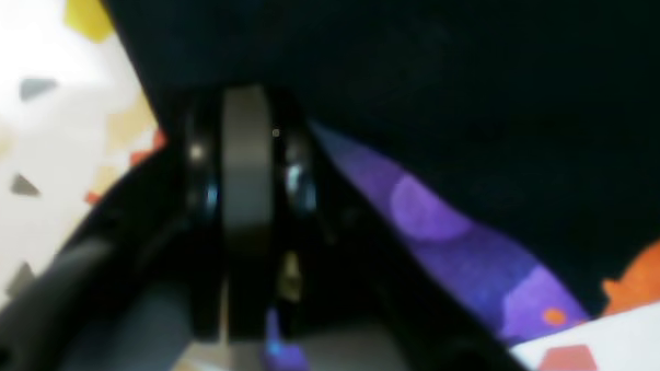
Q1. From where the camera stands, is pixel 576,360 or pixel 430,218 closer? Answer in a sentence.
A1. Between pixel 576,360 and pixel 430,218, the one more in the foreground is pixel 430,218.

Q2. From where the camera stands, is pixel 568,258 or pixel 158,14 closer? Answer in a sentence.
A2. Between pixel 568,258 and pixel 158,14, the one more in the foreground is pixel 158,14.

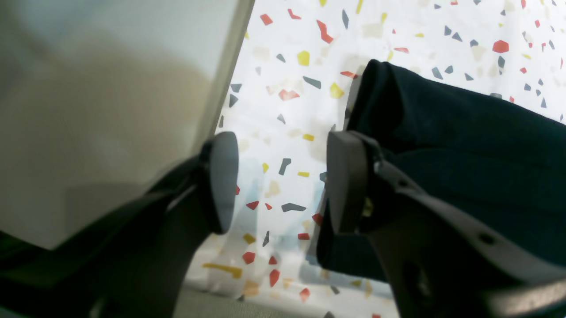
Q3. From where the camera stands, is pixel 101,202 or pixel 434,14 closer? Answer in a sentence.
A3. Between pixel 101,202 and pixel 434,14, the one more in the foreground is pixel 101,202.

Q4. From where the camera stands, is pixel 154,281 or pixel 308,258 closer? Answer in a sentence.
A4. Between pixel 154,281 and pixel 308,258, the one more in the foreground is pixel 154,281.

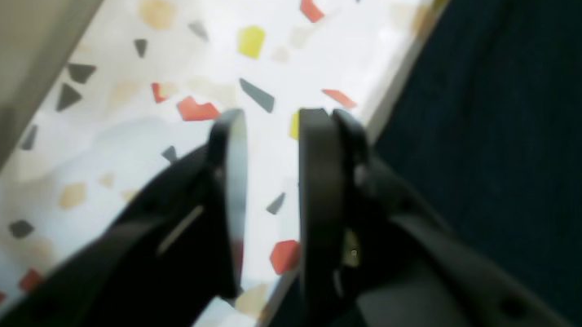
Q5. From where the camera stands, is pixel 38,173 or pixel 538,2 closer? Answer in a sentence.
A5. Between pixel 38,173 and pixel 538,2, the one more in the foreground is pixel 38,173.

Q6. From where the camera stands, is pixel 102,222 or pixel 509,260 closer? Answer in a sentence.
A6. Between pixel 102,222 and pixel 509,260, the one more in the foreground is pixel 102,222.

